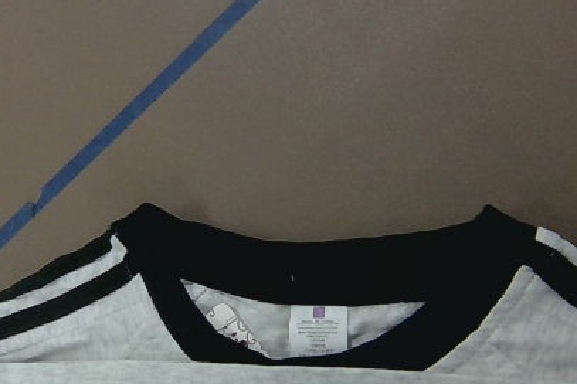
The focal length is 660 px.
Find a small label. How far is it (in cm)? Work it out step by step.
Position in the image: (318, 329)
Edge pixels: (289, 330), (346, 330)
Size in pixels = 346 - 289 = 57 px
Real size ~ 2.5 cm
Distance = focal length * real size / size in pixels = 660 * 2.5 / 57 = 28.9 cm
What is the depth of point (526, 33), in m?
0.273
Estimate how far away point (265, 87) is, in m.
0.319
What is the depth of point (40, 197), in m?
0.366
